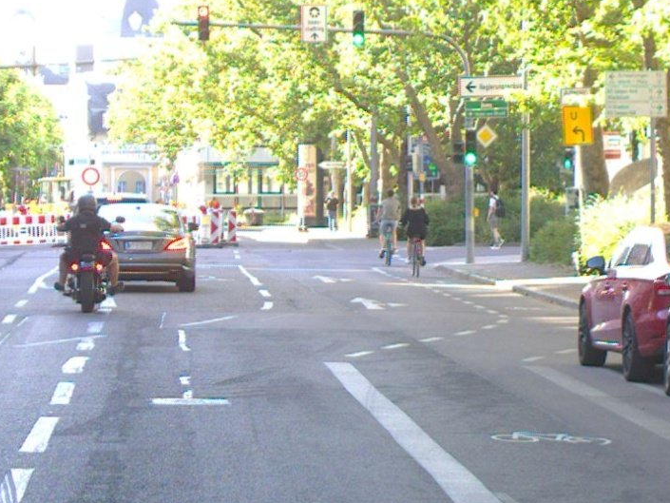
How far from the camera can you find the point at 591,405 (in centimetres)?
2555

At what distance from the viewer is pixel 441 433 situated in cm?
2186

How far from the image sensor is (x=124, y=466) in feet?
62.3

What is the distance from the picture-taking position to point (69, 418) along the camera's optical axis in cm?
2302

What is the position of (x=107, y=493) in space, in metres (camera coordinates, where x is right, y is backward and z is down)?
(-1.22, -17.41, 1.28)

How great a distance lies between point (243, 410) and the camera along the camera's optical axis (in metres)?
24.1

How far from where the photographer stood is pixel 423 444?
68.5ft

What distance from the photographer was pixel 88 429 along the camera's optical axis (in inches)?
862

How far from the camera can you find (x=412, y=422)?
75.7ft

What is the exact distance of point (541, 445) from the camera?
21424 millimetres
